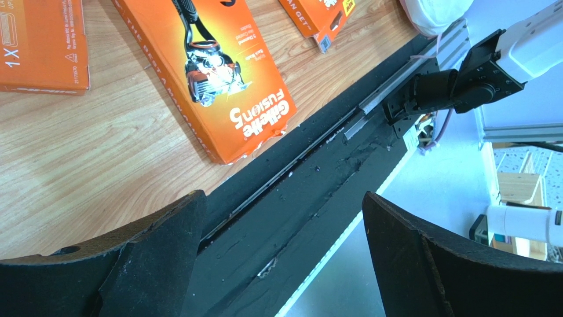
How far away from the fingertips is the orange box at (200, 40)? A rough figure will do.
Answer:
6 in.
